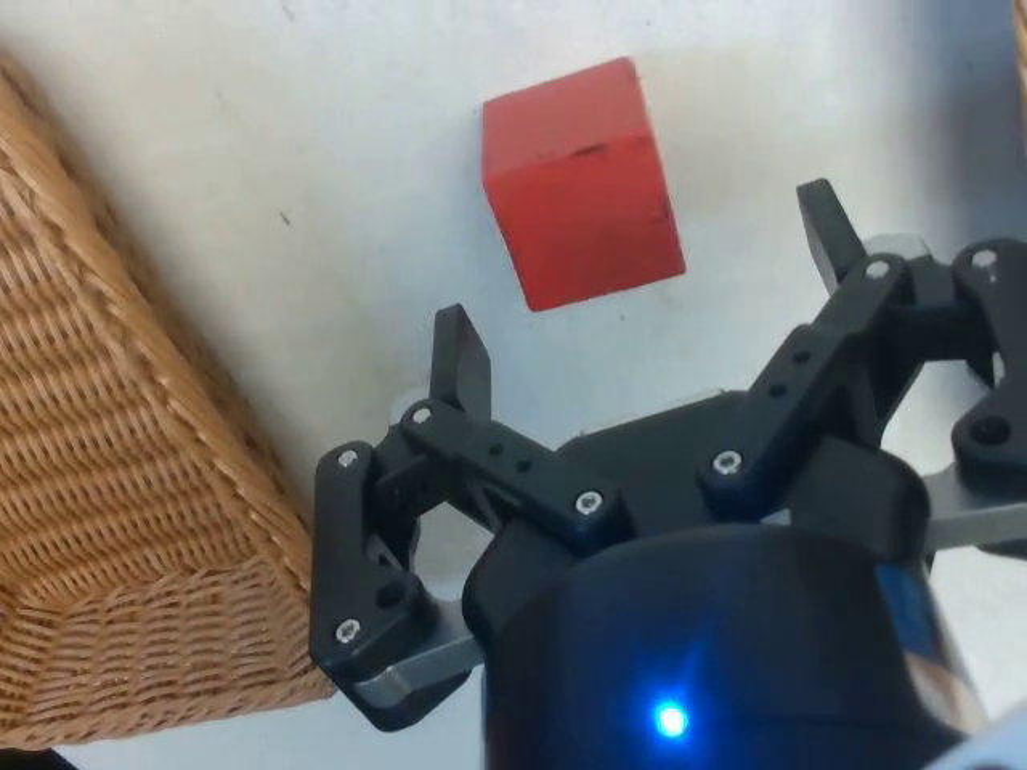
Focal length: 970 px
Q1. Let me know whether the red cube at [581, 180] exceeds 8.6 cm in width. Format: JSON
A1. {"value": false}

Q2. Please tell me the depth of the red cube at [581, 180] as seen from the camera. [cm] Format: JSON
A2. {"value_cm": 26.6}

